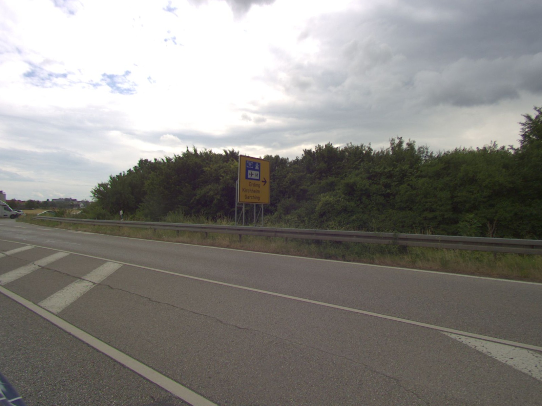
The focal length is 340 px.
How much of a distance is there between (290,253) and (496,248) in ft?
17.0

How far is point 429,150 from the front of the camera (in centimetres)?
2268

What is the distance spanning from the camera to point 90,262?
902 cm

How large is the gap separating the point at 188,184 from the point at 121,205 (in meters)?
12.5

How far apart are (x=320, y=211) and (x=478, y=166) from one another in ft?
26.8

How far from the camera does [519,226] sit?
15.6m

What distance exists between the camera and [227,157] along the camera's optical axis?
32.4m

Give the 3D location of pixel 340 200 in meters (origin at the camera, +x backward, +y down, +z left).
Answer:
(-20.22, -0.12, -4.12)

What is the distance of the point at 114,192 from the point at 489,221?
32.2m

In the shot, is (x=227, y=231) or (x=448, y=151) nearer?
(x=227, y=231)

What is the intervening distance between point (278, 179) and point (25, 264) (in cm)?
1962

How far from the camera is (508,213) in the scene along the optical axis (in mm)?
15445

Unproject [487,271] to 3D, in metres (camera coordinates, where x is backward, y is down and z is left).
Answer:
(-7.37, 1.42, -4.58)

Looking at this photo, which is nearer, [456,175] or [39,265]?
[39,265]

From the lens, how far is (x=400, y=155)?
22610 mm

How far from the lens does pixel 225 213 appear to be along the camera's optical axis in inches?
1006

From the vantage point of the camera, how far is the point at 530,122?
19.5m

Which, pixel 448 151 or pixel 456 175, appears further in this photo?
pixel 448 151

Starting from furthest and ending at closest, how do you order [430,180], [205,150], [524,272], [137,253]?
[205,150] > [430,180] > [137,253] > [524,272]

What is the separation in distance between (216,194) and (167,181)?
16.2ft

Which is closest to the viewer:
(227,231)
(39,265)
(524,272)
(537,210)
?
(524,272)

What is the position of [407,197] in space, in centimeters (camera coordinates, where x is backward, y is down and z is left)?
(-1831, -32, -724)

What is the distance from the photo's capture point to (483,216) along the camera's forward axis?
16.1 metres
